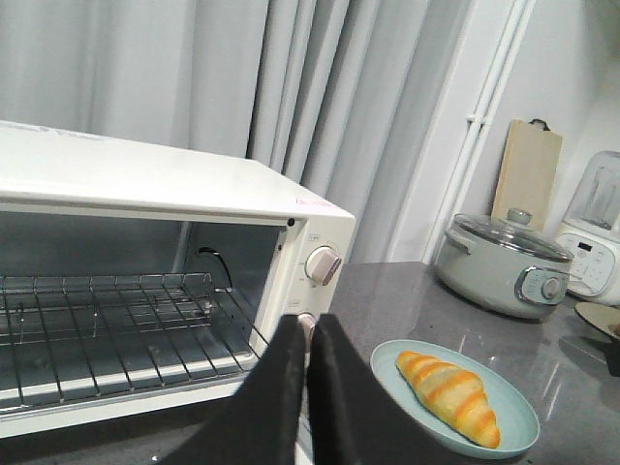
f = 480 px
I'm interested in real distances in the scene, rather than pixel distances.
- How far from the spot at pixel (x=416, y=207) is the spot at pixel (x=500, y=119)?
- About 285 mm
- How far from the spot at pixel (x=463, y=442) is the spot at pixel (x=515, y=397)?
- About 161 mm
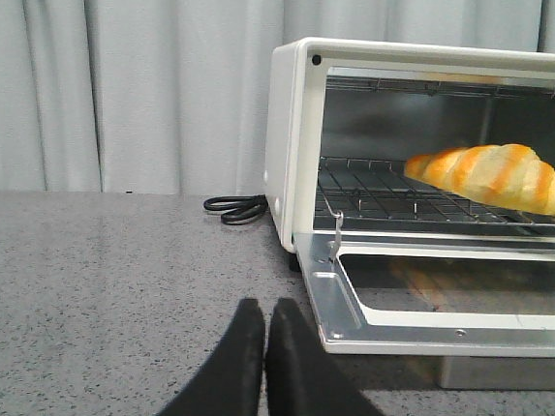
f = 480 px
- How far from the spot at pixel (x=366, y=147) is the spot at pixel (x=249, y=375)?
- About 587 mm
- How far from the spot at pixel (x=40, y=353) is the spot at pixel (x=40, y=391)?
- About 38 mm
